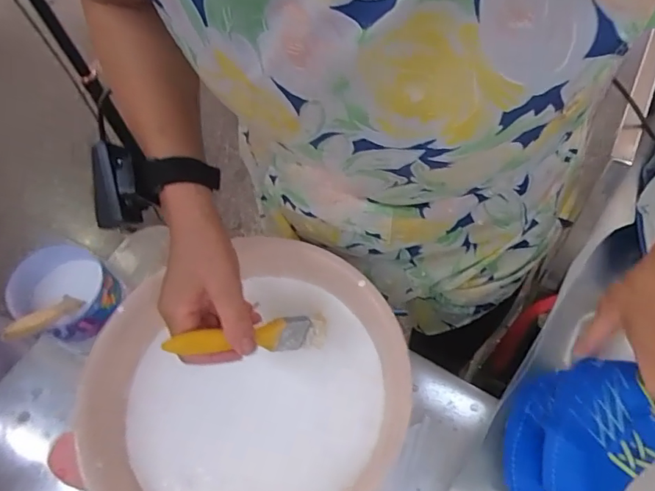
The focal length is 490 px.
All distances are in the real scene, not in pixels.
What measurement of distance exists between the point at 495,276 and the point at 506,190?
0.483ft

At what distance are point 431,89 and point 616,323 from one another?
34.1 centimetres

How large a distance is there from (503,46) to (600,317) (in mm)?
353

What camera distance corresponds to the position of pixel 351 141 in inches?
11.81

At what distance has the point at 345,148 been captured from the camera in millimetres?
307

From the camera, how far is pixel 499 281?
600 millimetres

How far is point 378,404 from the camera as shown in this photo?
0.51 m

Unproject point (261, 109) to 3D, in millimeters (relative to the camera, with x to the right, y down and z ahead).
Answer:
(-40, -83, 304)

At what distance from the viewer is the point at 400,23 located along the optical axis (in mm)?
228

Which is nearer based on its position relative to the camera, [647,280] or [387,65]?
[387,65]

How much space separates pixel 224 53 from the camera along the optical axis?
27.7 cm

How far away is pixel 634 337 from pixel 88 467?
0.52 meters

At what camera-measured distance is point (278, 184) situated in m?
0.52

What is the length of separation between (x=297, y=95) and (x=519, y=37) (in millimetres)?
119

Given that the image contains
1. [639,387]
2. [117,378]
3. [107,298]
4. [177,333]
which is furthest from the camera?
[107,298]

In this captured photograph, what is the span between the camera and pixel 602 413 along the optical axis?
0.45m

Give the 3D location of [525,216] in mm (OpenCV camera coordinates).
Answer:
(209, -31, 508)

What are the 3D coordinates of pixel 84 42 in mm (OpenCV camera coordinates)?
(-556, -465, 1162)

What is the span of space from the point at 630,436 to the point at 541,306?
179 millimetres

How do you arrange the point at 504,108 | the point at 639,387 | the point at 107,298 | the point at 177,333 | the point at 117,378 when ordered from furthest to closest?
1. the point at 107,298
2. the point at 117,378
3. the point at 639,387
4. the point at 177,333
5. the point at 504,108

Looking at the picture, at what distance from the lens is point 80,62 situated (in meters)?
1.20

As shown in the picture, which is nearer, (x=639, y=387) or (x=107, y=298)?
(x=639, y=387)
